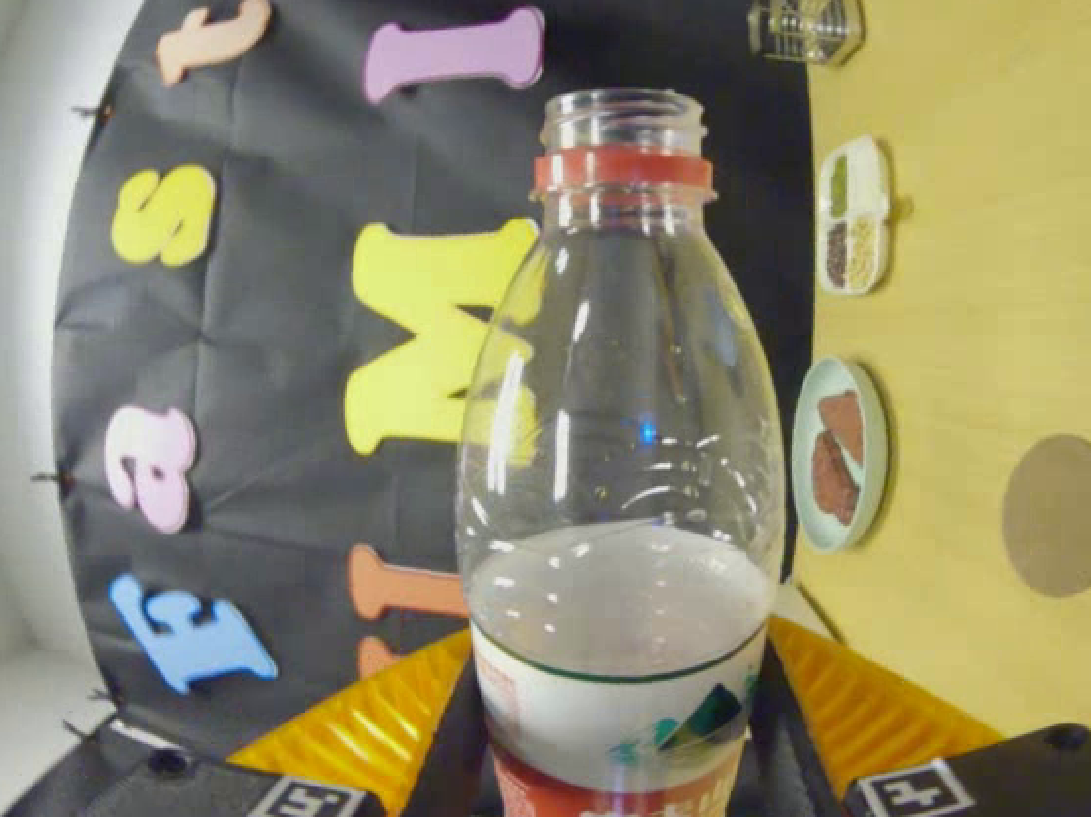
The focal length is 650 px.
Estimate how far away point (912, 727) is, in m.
0.087
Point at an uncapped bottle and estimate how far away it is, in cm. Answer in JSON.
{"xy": [621, 506], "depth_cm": 9.8}
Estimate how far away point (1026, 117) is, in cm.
31.2
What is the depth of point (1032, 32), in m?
0.280
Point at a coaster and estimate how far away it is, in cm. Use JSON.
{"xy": [1064, 514], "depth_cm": 27.4}
